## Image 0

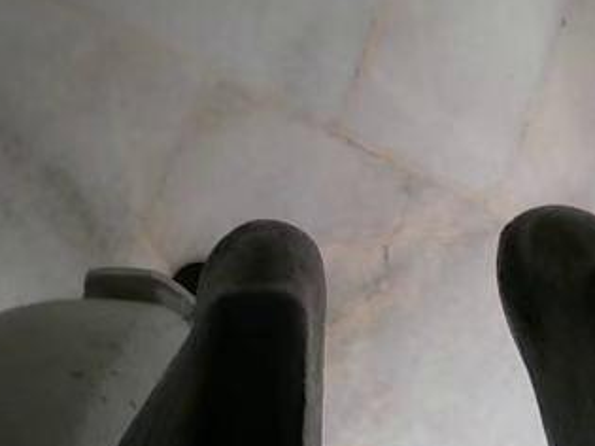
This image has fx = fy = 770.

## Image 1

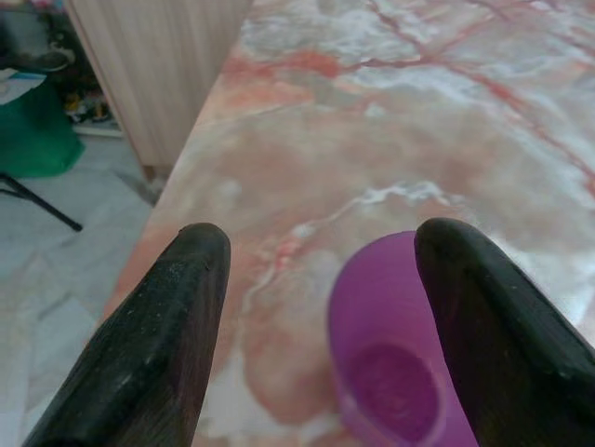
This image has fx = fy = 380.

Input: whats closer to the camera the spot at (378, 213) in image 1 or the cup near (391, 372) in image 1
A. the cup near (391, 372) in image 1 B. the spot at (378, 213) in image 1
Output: A.
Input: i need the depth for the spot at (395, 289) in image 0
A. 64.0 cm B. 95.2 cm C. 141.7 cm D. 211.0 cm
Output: A.
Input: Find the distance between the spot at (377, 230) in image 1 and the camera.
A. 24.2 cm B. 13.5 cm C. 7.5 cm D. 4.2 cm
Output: A.
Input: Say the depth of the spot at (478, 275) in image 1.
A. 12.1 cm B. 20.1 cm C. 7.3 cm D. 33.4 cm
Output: C.
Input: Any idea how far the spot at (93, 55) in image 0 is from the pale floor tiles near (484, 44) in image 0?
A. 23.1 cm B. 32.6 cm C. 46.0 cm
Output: B.
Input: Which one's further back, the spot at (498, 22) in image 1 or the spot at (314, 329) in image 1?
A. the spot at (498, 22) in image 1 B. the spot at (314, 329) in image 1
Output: A.
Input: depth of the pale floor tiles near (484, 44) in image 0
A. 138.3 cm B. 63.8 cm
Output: B.
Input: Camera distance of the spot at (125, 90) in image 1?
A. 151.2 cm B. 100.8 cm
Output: B.
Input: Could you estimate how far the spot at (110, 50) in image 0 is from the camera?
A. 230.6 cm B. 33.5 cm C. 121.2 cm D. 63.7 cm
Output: D.
